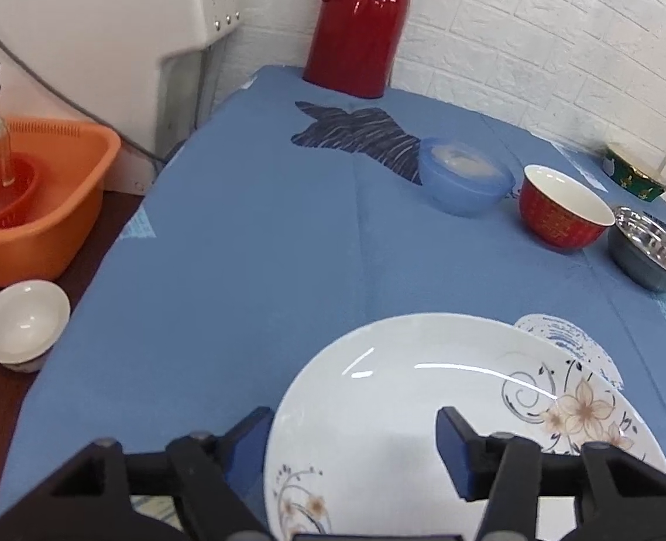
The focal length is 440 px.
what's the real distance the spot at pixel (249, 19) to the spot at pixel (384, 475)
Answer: roughly 75.9 centimetres
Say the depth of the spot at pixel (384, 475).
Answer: roughly 15.5 centimetres
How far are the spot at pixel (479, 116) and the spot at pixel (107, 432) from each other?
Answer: roughly 76.3 centimetres
